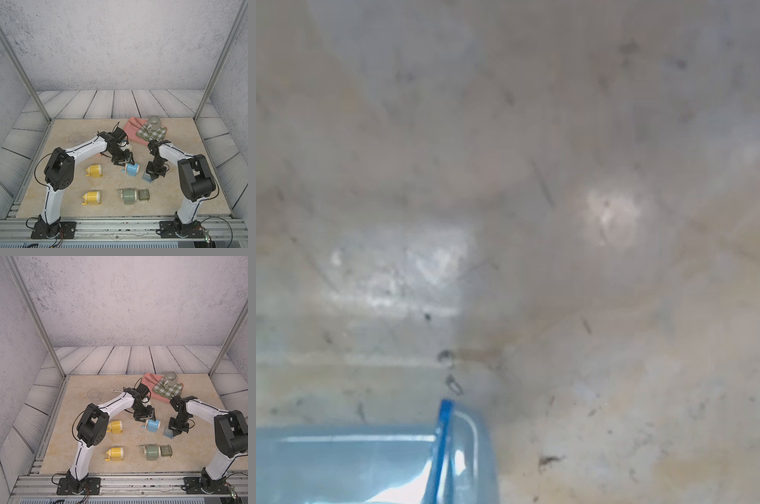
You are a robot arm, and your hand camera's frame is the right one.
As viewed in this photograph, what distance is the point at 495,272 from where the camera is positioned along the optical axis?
84 mm

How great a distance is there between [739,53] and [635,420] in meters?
0.068

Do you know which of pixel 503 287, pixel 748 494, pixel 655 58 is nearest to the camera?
pixel 655 58

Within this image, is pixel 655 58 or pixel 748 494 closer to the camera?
pixel 655 58

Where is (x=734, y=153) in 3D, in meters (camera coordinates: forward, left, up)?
(0.070, -0.031, 0.012)

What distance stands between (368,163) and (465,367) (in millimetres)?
42

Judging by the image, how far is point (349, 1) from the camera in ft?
0.204

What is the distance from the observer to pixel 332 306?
9.0 centimetres

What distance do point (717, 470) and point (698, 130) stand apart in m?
0.077

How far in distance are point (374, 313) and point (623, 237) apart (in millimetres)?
45

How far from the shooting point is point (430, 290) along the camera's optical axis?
87 millimetres

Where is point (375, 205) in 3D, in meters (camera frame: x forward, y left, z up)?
(0.078, 0.020, 0.006)

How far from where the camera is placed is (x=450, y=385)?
0.329 ft

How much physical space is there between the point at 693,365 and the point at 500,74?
0.198 feet

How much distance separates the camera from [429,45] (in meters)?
0.064

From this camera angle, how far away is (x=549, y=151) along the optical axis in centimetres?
7.1

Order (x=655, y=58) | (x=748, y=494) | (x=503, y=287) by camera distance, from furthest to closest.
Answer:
1. (x=748, y=494)
2. (x=503, y=287)
3. (x=655, y=58)

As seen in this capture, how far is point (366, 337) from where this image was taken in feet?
0.308

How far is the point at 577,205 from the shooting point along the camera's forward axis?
0.076 meters

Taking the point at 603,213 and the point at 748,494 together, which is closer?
the point at 603,213

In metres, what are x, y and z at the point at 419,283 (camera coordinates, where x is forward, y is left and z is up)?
(0.086, 0.015, -0.005)

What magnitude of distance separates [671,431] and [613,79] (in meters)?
0.071
